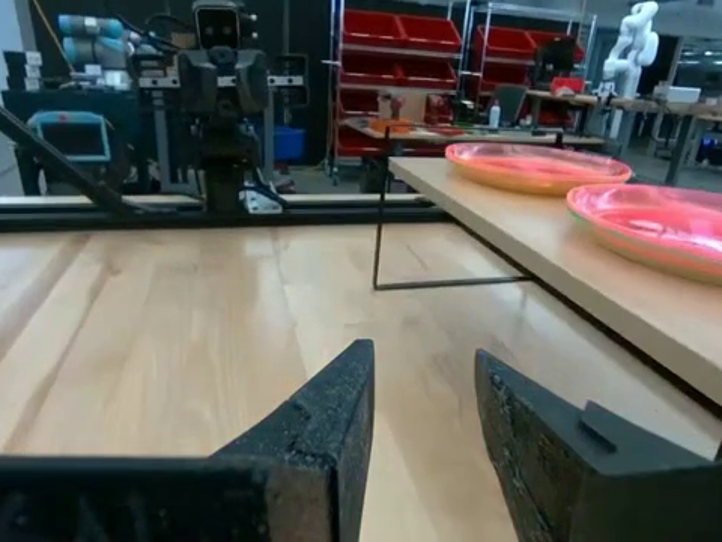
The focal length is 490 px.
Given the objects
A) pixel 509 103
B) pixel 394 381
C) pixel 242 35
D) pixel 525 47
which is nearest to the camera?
pixel 394 381

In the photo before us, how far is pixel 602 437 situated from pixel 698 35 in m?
6.479

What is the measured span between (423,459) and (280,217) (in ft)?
1.578

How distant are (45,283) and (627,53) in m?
3.460

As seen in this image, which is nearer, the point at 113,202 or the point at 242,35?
the point at 242,35

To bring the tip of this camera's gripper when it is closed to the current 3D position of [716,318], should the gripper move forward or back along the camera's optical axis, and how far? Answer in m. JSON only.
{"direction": "forward", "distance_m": 0.078}

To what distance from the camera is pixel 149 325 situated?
0.445 m

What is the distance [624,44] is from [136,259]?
132.70 inches

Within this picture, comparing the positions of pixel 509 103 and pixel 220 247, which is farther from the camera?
pixel 509 103

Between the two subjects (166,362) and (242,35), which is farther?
(242,35)

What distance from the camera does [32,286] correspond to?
50.2 cm

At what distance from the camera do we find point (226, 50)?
20.76 inches

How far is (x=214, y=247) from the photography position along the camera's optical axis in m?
0.628

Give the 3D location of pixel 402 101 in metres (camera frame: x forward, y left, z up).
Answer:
(3.165, -0.271, 1.102)

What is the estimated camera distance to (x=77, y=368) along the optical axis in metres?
0.380

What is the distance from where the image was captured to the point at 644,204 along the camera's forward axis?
0.310 metres

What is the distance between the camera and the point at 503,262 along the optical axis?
0.642m

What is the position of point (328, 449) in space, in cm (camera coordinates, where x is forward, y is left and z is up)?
(6.1, 0.4, -2.3)

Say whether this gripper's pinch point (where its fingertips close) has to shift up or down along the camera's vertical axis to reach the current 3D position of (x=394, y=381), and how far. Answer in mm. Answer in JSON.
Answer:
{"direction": "down", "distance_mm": 70}

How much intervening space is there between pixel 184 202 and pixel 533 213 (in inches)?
22.93

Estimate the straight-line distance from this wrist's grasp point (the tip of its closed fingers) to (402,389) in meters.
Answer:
0.283

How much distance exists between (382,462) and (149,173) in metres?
2.766

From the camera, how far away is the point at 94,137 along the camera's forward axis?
231.2 centimetres

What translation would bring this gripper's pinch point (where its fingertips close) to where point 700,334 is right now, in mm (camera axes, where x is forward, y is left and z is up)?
(67, -113, -5)

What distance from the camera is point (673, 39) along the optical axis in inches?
195.75

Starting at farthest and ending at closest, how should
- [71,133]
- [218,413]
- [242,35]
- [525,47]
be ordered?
[525,47] > [71,133] > [242,35] > [218,413]

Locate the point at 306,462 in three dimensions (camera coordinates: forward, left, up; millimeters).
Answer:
(56, 6, -22)
